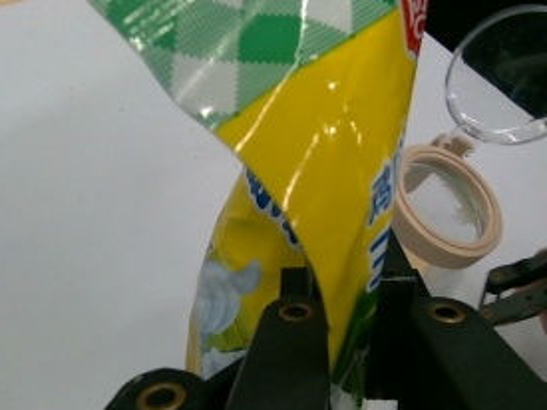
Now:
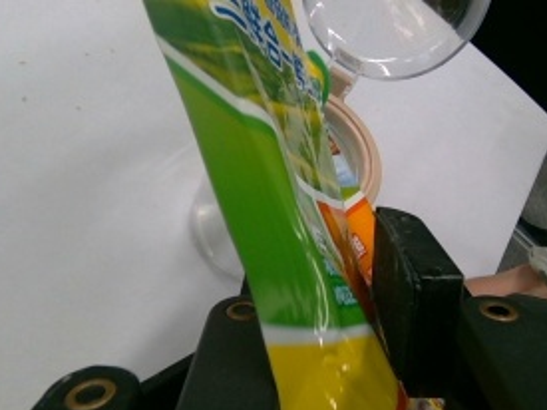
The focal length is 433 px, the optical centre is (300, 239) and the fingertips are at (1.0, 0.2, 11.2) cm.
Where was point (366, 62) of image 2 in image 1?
[490, 132]
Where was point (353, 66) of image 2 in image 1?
[477, 134]
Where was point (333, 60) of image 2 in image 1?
[459, 129]
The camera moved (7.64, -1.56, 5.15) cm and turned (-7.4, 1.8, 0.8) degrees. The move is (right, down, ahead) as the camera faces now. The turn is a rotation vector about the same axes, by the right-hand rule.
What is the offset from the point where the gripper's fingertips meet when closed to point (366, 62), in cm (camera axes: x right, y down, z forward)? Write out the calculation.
In image 1: (490, 132)
Lens distortion: small
Without the rotation = (490, 132) rotated by (7.4, -1.8, -0.8) degrees = (480, 70)
Parallax in x = 480 − 366 = 114 px
Pixels from centre = 480 − 300 = 180 px
Depth = (focal length × move right − pixels from centre × move ahead) / parallax = (433 × 7.64 − 180 × 5.15) / 114 = (3308.12 − 927) / 114 = 2381.12 / 114 = 20.9 cm
Right of the camera = (x − centre x) × depth / focal length = (366 − 300) × 20.9 / 433 = 3.2 cm
Down from the camera = (y − centre y) × depth / focal length = (62 − 239) × 20.9 / 433 = -8.5 cm
Offset = (right, down, depth) − fingertips = (3.2, -8.5, 20.9) − (1.0, 0.2, 11.2) = (2.2, -8.7, 9.7) cm
Between the fingers? no
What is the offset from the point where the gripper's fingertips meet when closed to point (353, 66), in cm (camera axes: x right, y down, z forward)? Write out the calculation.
In image 1: (477, 134)
Lens distortion: small
Without the rotation = (477, 134) rotated by (7.4, -1.8, -0.8) degrees = (466, 72)
Parallax in x = 466 − 353 = 113 px
Pixels from centre = 466 − 300 = 166 px
Depth = (focal length × move right − pixels from centre × move ahead) / parallax = (433 × 7.64 − 166 × 5.15) / 113 = (3308.12 − 854.9) / 113 = 2453.22 / 113 = 21.7 cm
Right of the camera = (x − centre x) × depth / focal length = (353 − 300) × 21.7 / 433 = 2.7 cm
Down from the camera = (y − centre y) × depth / focal length = (66 − 239) × 21.7 / 433 = -8.7 cm
Offset = (right, down, depth) − fingertips = (2.7, -8.7, 21.7) − (1.0, 0.2, 11.2) = (1.7, -8.9, 10.5) cm
Between the fingers? no
